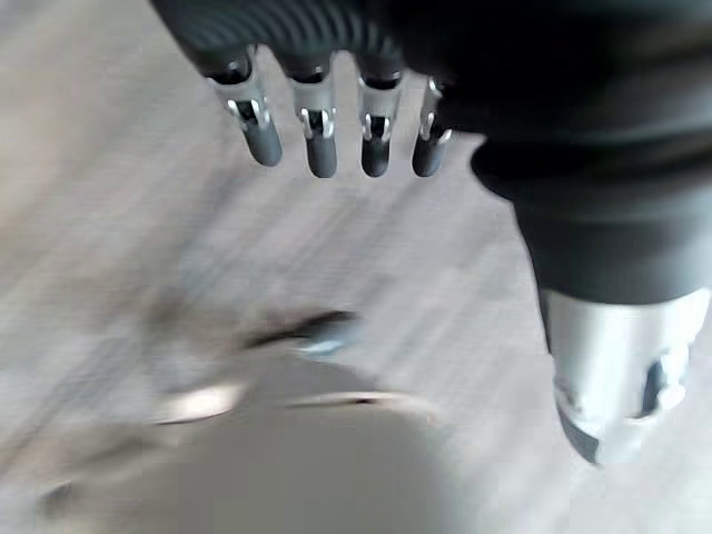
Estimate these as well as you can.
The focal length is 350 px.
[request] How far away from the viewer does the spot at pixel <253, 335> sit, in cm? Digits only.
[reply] 57.5
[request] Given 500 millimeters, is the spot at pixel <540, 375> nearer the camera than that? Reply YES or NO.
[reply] NO
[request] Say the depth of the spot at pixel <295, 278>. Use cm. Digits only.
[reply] 59.4
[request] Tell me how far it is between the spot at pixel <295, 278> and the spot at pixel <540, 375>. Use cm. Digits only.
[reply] 56.3
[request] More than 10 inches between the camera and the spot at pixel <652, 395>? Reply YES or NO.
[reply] NO
